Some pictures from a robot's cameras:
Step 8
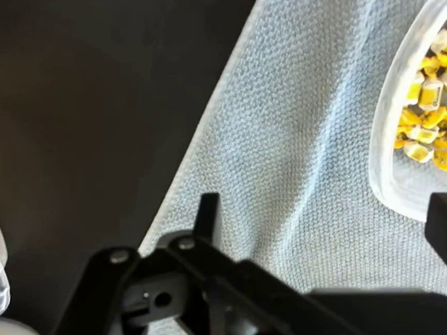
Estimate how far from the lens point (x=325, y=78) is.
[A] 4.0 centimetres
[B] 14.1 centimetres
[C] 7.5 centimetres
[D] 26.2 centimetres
[D] 26.2 centimetres
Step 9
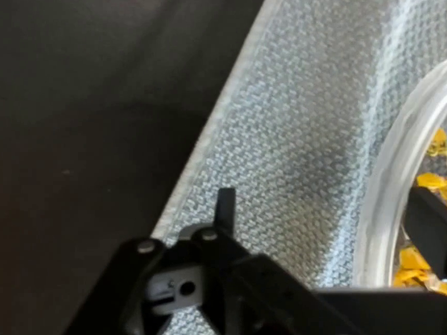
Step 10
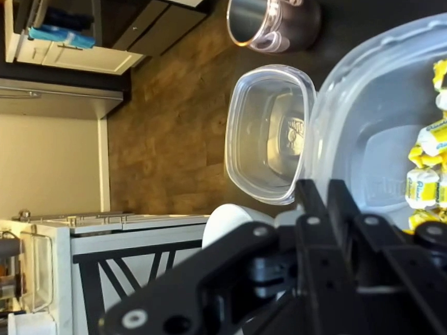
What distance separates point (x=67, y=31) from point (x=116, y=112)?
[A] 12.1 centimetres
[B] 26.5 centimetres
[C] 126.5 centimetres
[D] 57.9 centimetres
[C] 126.5 centimetres
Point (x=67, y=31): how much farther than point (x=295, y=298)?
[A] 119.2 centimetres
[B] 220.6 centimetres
[B] 220.6 centimetres
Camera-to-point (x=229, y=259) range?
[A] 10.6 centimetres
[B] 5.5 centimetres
[A] 10.6 centimetres
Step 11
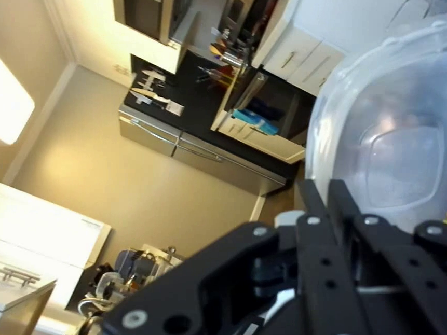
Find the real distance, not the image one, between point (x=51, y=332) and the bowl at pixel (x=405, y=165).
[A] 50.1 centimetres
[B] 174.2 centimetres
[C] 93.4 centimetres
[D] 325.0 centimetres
[D] 325.0 centimetres
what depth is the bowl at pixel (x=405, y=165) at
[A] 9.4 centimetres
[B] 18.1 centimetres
[B] 18.1 centimetres
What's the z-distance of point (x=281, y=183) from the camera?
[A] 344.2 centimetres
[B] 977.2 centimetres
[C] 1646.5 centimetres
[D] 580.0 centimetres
[A] 344.2 centimetres
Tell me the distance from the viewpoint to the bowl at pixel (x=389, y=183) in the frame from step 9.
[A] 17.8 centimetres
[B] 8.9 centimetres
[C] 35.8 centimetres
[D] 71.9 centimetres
[A] 17.8 centimetres
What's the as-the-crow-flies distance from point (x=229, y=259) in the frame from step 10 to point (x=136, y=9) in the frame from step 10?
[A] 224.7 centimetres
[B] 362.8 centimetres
[A] 224.7 centimetres
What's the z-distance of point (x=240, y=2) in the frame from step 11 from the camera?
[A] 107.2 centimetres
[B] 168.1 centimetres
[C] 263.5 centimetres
[C] 263.5 centimetres
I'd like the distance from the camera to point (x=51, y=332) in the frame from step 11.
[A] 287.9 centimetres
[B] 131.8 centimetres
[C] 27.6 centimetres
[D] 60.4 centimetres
[A] 287.9 centimetres
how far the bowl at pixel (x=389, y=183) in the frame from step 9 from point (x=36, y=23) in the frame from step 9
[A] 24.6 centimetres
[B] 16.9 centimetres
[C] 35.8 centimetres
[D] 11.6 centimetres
[B] 16.9 centimetres
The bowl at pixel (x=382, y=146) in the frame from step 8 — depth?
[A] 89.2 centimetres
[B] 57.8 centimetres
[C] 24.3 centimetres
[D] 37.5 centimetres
[C] 24.3 centimetres
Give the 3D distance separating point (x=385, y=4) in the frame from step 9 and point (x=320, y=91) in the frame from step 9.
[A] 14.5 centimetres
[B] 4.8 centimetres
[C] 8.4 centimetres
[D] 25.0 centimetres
[B] 4.8 centimetres
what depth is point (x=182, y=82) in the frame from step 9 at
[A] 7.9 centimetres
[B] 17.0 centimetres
[B] 17.0 centimetres
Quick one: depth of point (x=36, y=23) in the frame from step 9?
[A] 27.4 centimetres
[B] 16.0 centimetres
[B] 16.0 centimetres
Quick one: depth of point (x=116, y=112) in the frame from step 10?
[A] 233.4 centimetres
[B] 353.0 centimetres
[B] 353.0 centimetres
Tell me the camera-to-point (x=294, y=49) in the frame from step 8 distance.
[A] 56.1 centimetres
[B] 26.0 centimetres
[B] 26.0 centimetres
